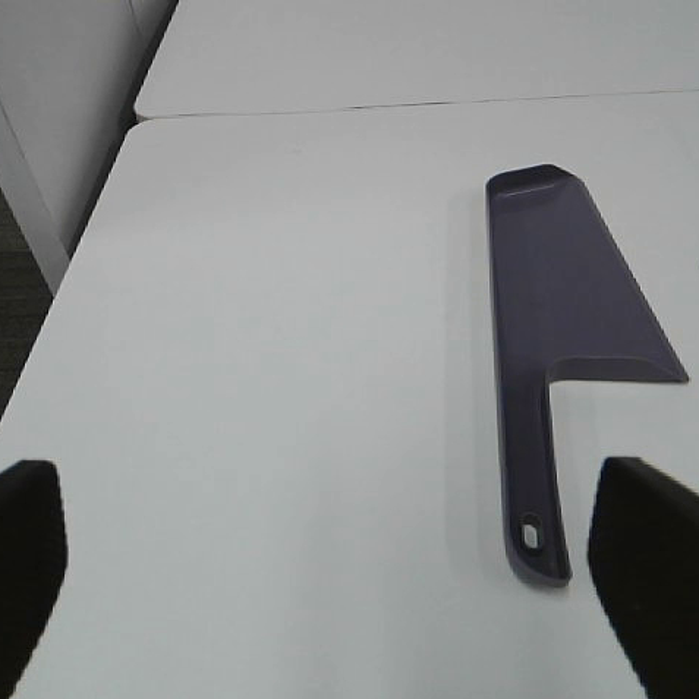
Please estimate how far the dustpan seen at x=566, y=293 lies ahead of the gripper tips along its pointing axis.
15.0 in
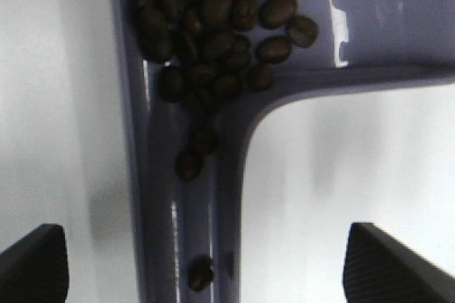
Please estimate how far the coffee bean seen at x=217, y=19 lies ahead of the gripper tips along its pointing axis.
1.5 in
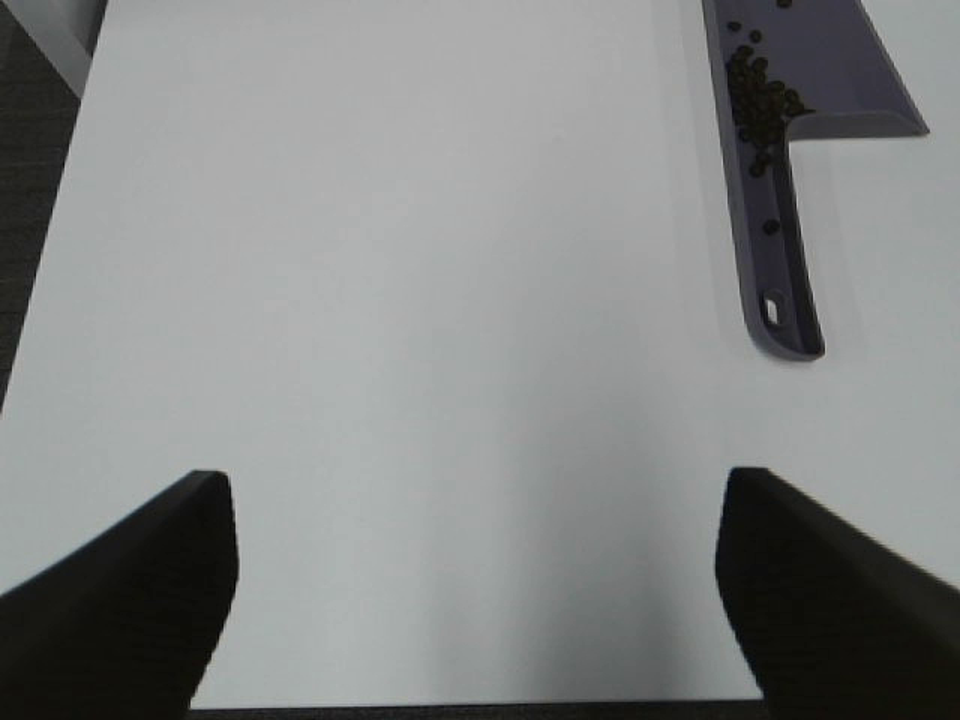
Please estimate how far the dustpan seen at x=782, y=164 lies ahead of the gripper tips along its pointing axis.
12.5 in
